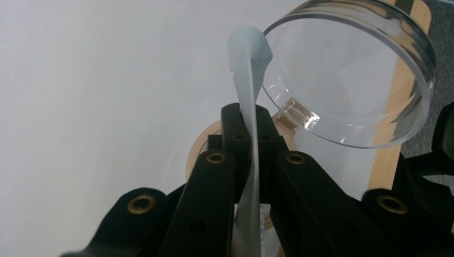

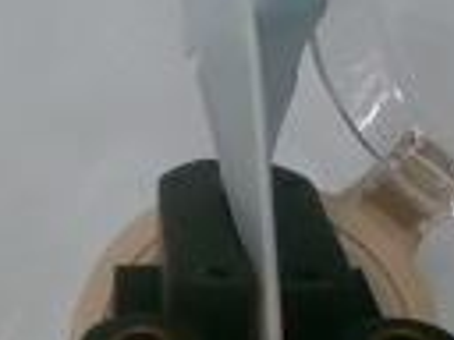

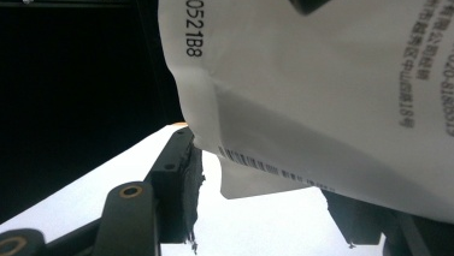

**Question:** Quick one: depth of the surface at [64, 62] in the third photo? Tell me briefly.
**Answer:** 0.816 meters, roughly.

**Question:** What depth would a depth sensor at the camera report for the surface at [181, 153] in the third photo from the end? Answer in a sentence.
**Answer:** I'd say 0.253 meters.

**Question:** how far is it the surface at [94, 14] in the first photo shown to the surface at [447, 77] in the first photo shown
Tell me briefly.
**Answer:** Approximately 1.224 meters.

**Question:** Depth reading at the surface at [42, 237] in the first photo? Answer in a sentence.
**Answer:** It's 0.241 meters away.

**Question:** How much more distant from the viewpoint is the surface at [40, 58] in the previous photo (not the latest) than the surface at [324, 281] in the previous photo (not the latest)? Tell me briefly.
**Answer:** 0.186 meters, approximately.

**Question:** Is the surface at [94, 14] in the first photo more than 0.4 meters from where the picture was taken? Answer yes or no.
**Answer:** no

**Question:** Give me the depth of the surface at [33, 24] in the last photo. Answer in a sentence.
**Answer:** I'd estimate 0.746 meters.

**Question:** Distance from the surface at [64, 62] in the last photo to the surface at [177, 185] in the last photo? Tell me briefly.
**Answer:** Roughly 0.912 meters.

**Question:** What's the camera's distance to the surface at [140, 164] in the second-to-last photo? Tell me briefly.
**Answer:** 0.268 meters or so.

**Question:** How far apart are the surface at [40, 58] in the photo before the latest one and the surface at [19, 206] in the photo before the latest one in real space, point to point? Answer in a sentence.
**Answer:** I get 0.055 meters.

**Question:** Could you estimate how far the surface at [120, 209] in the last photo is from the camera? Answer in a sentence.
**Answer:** Its depth is about 0.063 meters.

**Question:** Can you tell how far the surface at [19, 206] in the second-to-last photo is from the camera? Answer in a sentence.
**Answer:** It's roughly 0.260 meters from the lens.

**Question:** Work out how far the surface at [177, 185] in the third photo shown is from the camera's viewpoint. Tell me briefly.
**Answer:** 0.075 meters from the camera.

